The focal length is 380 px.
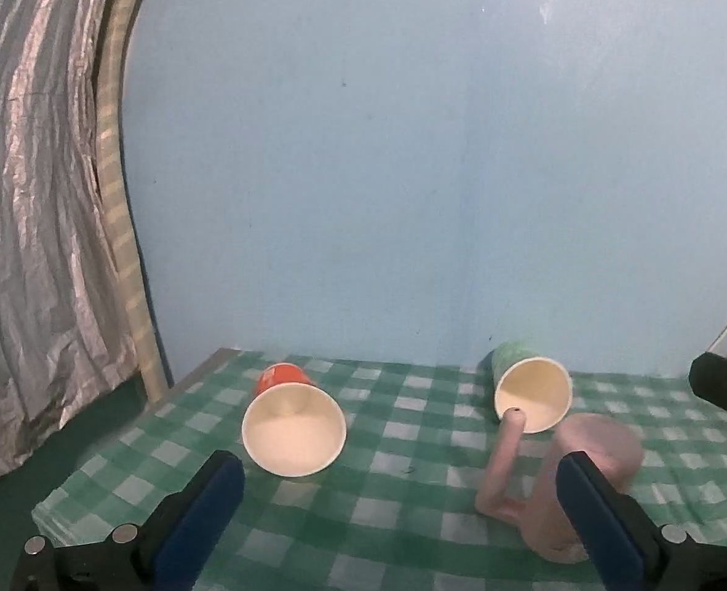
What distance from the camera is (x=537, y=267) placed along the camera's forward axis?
0.472m

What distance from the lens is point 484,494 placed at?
24.8 centimetres

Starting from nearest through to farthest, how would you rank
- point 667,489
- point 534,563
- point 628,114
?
point 534,563
point 667,489
point 628,114

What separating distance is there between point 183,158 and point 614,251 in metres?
0.647

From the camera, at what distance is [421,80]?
437 mm

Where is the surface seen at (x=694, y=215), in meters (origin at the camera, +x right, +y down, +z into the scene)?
(0.490, -0.143, 0.400)

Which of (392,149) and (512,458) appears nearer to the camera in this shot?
(512,458)

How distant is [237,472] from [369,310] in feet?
1.415

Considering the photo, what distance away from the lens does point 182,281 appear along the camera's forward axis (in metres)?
0.563

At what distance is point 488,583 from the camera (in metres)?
0.186

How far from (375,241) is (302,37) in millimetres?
324

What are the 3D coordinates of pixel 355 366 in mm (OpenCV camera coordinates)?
(-12, 99, 520)

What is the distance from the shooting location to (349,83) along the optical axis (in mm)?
453

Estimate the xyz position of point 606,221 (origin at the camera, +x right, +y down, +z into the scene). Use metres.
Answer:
(0.328, -0.112, 0.438)

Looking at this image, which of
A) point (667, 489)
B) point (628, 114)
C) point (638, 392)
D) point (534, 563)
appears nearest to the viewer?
point (534, 563)

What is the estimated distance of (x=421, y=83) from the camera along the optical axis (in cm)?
43.9

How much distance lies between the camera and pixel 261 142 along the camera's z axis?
0.492 m

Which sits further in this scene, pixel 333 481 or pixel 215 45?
pixel 215 45

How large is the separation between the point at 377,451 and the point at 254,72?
1.707 feet

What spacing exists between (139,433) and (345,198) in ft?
1.250

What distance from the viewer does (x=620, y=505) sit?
63 mm

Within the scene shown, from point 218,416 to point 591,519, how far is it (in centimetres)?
39.2

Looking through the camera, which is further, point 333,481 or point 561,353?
point 561,353
